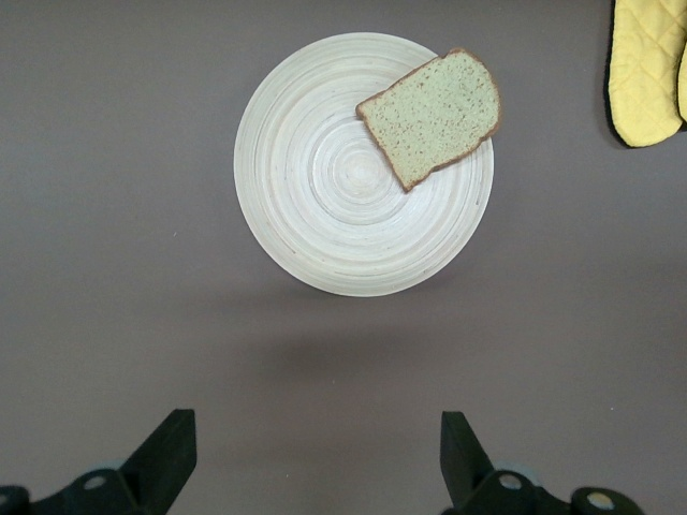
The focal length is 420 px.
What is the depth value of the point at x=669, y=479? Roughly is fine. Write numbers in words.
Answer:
fifty-eight centimetres
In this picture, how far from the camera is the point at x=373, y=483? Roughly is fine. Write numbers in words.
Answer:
fifty-eight centimetres
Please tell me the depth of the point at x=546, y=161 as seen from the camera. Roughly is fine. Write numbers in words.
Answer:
fifty-two centimetres
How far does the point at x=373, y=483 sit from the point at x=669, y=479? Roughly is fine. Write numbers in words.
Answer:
forty-two centimetres
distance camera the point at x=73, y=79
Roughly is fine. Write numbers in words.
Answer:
fifty centimetres
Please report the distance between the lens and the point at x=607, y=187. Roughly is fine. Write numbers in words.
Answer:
fifty-two centimetres
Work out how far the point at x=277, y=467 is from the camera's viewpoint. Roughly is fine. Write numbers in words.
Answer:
fifty-seven centimetres
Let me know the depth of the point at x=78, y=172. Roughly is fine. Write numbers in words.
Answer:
fifty-one centimetres
